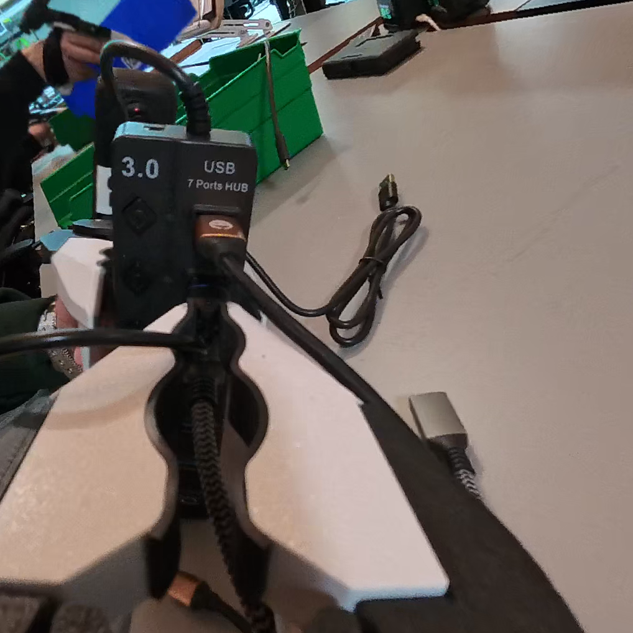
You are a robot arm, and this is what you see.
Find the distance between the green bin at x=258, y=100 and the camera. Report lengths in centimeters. About 50.3 centimeters
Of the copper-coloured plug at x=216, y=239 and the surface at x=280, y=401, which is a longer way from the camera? The copper-coloured plug at x=216, y=239
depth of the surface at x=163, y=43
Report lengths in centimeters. About 69.3 centimeters
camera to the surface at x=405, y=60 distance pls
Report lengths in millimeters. About 645 millimeters
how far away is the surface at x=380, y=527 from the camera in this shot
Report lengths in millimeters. About 73 millimeters
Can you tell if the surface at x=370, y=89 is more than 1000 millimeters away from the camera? Nope
